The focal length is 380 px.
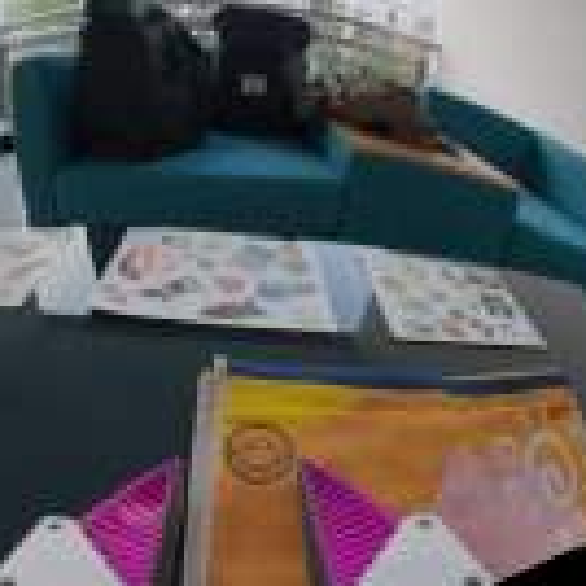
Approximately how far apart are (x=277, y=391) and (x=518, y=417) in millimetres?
200

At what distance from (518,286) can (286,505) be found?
445 mm

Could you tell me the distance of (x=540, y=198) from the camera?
1228 millimetres

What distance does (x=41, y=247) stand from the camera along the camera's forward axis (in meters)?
0.351

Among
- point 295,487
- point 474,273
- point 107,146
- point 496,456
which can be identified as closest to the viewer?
point 295,487

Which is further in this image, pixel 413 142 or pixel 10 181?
pixel 10 181

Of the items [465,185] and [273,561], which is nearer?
[273,561]

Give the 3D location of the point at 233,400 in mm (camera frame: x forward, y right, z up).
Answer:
(234, -36, -68)

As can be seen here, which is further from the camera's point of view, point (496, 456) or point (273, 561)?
point (496, 456)

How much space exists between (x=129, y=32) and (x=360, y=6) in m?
2.413

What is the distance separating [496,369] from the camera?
0.317 meters

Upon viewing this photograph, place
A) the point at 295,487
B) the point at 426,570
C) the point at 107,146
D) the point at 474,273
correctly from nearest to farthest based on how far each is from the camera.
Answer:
the point at 426,570, the point at 295,487, the point at 474,273, the point at 107,146

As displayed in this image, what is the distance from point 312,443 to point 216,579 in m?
0.101

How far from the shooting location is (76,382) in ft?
0.739

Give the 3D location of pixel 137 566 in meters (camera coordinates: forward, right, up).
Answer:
(0.072, -0.036, -0.069)

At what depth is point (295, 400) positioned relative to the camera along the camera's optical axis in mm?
243

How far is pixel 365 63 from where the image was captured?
2378 millimetres

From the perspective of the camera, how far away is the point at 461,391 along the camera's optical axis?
0.274m

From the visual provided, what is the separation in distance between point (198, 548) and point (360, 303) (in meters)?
0.260

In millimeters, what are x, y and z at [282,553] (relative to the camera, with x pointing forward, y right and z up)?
(156, 0, -127)

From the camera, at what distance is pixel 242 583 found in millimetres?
138

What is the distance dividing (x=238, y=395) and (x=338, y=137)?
0.698 metres

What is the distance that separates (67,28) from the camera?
189.2cm
